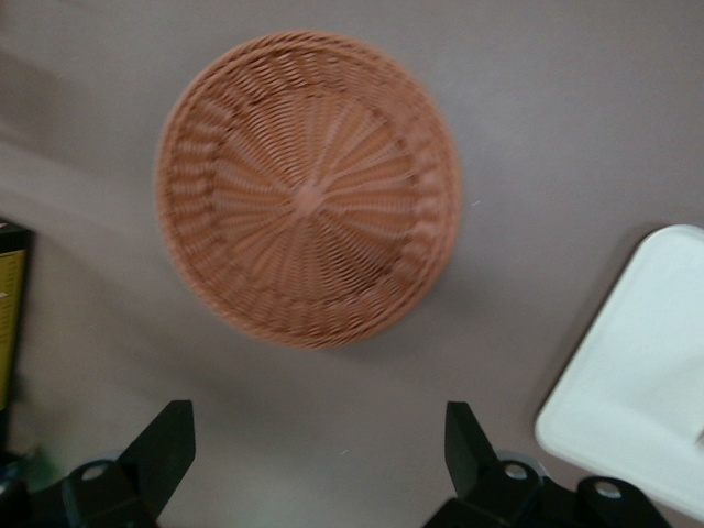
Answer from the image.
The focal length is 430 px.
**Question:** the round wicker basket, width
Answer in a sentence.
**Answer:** Edge to edge, the round wicker basket spans 287 millimetres.

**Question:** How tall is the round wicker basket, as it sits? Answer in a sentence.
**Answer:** In this pose, the height of the round wicker basket is 57 millimetres.

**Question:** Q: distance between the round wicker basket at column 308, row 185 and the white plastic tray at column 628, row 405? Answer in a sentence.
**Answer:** The distance from the round wicker basket at column 308, row 185 to the white plastic tray at column 628, row 405 is 403 millimetres.

